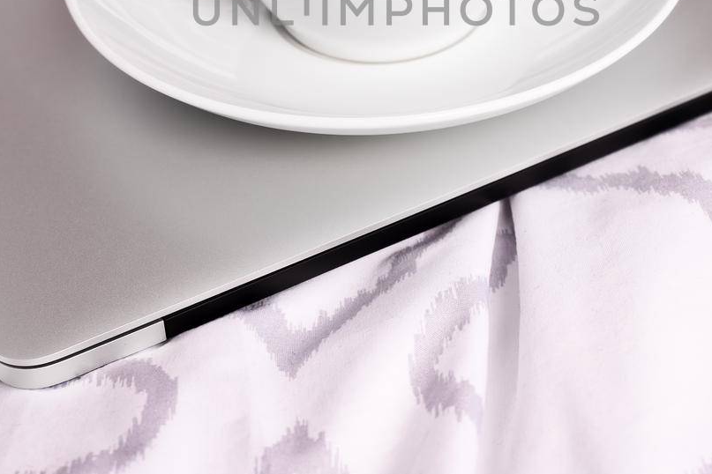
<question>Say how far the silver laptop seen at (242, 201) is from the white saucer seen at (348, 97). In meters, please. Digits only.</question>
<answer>0.037</answer>
